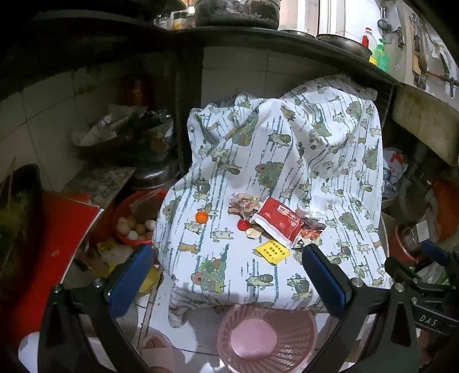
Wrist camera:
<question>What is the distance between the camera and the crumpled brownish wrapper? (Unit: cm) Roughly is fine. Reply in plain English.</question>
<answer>The picture puts the crumpled brownish wrapper at a depth of 40 centimeters.</answer>
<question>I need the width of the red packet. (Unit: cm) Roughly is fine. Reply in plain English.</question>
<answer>From the image, the width of the red packet is estimated at 11 centimeters.</answer>
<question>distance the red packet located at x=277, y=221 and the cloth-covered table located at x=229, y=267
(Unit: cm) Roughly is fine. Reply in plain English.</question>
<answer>The segment joining the red packet and the cloth-covered table has a length of 14 centimeters.</answer>
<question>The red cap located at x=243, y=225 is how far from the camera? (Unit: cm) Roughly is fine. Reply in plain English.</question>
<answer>The red cap located at x=243, y=225 lies at roughly 40 centimeters from the camera.</answer>
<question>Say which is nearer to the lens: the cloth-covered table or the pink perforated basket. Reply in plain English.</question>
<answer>Of the cloth-covered table and the pink perforated basket, the one in front from the camera's view is the cloth-covered table.</answer>
